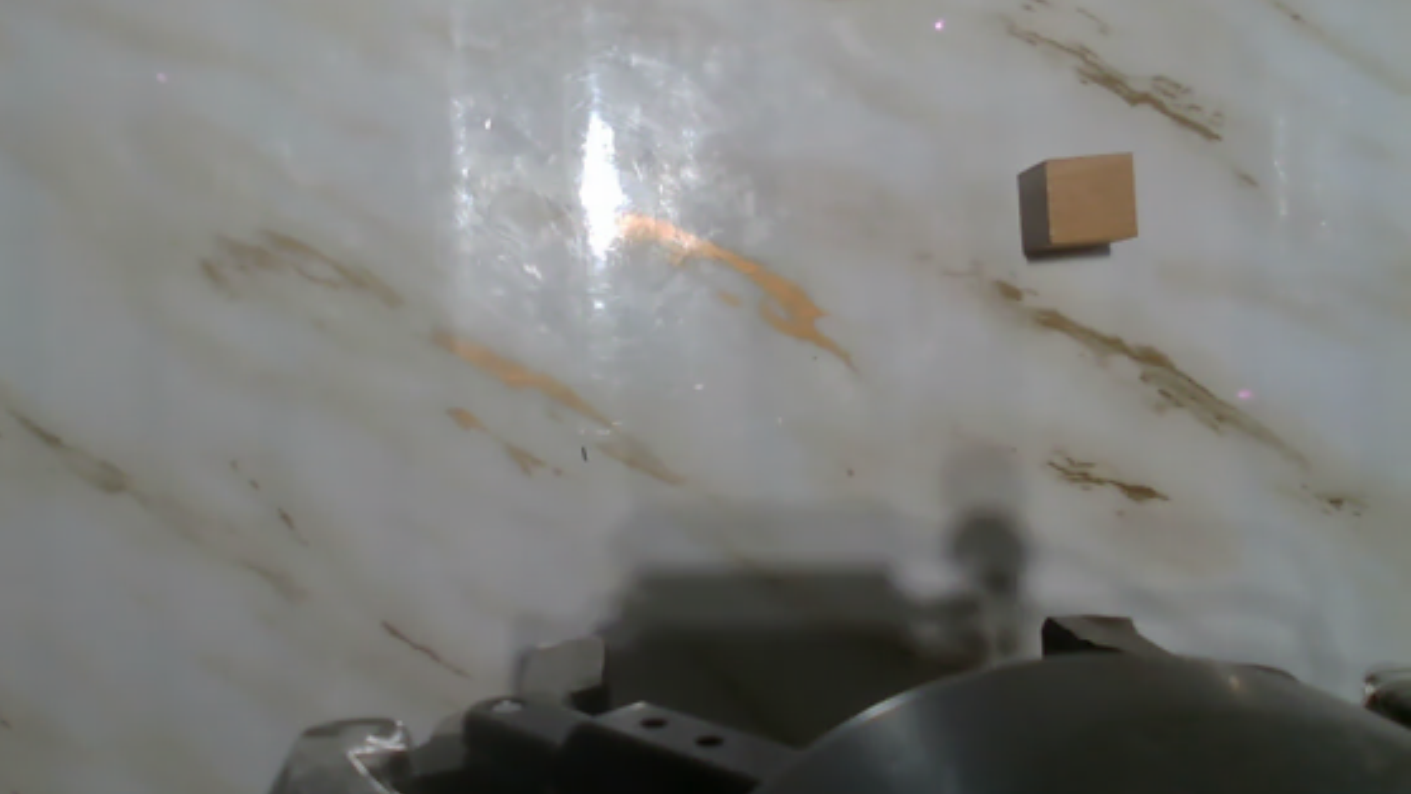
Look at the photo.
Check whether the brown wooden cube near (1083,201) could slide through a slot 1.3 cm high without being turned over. no
